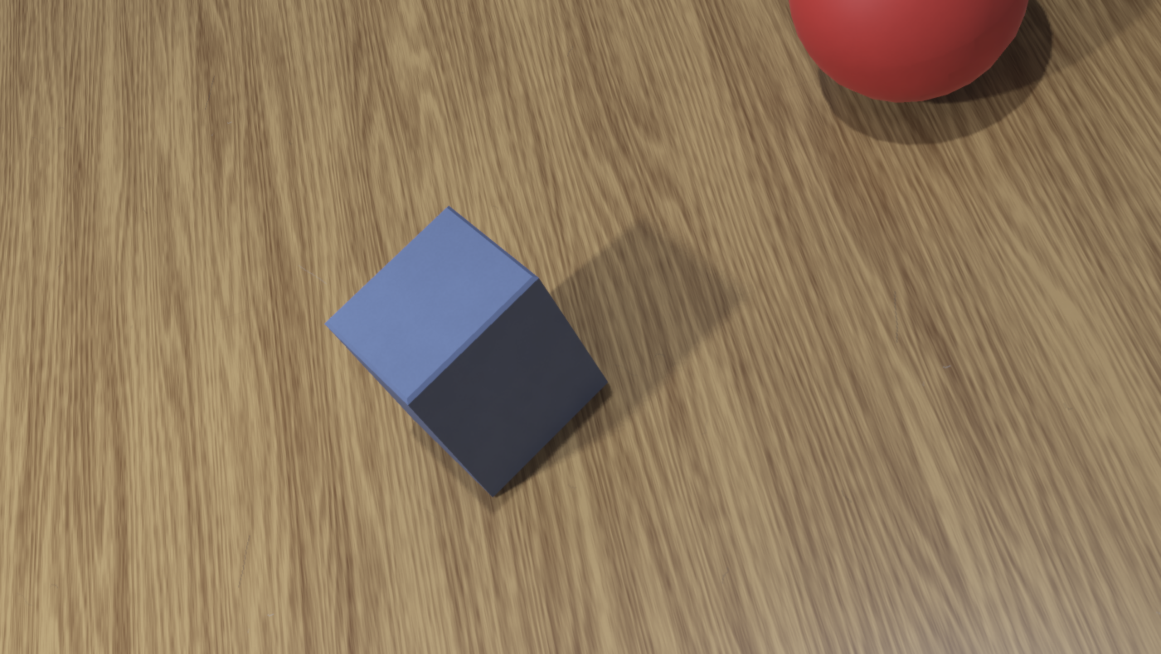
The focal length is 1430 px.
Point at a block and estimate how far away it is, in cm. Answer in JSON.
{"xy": [470, 348], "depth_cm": 45.2}
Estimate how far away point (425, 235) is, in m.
0.48
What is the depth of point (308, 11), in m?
0.68
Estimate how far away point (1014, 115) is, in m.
0.51
